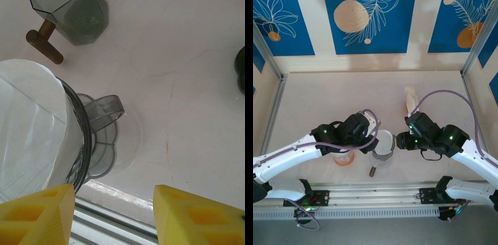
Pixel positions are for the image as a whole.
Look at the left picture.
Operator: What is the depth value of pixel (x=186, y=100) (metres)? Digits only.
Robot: 0.292
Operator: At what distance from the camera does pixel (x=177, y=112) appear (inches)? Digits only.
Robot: 11.6
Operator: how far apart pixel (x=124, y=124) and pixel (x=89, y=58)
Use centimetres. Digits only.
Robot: 12.7
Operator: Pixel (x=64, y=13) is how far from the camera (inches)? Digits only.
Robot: 10.1
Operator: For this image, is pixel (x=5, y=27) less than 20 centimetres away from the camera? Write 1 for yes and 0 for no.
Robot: 0
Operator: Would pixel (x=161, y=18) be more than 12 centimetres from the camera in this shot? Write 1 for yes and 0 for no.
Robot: 1
